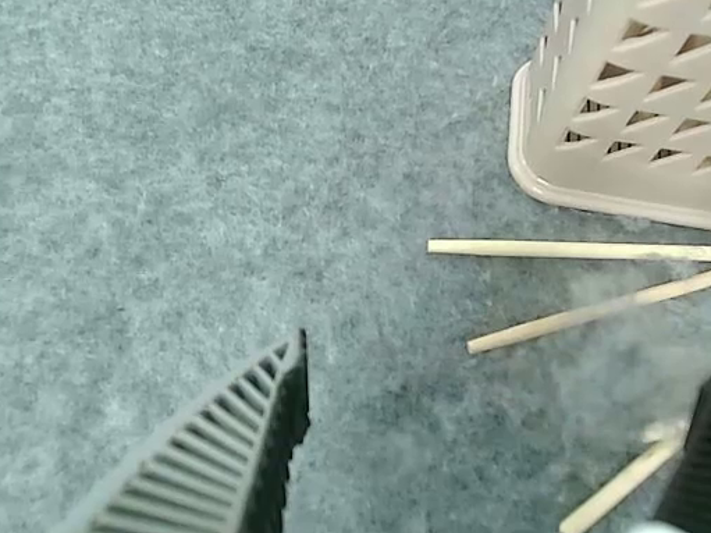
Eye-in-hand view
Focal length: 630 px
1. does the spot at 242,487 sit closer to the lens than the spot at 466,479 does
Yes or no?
Yes
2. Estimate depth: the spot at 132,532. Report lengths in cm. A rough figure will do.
8 centimeters from the camera.
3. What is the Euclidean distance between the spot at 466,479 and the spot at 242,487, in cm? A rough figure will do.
~11 centimeters
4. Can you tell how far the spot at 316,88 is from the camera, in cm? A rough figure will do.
About 23 centimeters from the camera.
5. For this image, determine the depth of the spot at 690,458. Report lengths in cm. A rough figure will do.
9 centimeters or so.
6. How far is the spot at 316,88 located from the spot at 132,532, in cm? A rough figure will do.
Estimated: 18 centimeters.
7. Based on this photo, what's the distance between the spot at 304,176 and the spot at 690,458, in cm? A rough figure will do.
Just about 15 centimeters.
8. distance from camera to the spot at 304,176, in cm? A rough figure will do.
22 centimeters.
